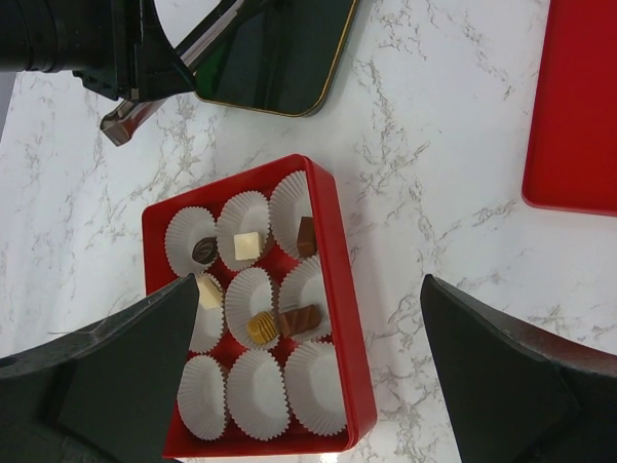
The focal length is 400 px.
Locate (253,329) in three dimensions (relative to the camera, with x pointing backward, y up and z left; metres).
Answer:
(-0.389, -0.094, 0.054)

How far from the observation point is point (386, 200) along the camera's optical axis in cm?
38.0

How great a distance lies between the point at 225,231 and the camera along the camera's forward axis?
424 mm

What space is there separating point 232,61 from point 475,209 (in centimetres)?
33.5

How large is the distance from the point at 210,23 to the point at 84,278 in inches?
14.65

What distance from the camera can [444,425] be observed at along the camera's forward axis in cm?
32.9

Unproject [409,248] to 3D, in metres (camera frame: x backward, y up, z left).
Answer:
(-0.364, -0.016, -0.091)

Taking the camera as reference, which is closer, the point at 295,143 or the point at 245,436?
the point at 245,436

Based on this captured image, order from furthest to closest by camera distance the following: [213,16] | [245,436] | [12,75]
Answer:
[12,75], [213,16], [245,436]

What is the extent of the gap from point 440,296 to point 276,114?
36.4 cm

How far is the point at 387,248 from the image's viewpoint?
37.2cm

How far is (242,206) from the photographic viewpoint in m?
0.424

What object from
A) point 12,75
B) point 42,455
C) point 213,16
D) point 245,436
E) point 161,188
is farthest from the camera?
point 12,75

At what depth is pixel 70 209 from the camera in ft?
1.914

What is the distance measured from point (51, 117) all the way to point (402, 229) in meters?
0.595

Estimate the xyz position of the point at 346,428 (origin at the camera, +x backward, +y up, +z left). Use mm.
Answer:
(-336, -166, -32)

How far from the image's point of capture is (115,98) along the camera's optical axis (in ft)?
1.109

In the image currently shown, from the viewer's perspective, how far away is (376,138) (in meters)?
0.395

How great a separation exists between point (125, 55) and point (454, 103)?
0.286 meters

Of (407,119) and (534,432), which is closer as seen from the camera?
(534,432)

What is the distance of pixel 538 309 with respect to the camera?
1.024ft

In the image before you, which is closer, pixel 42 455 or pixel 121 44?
pixel 42 455

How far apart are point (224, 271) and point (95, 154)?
0.989 feet
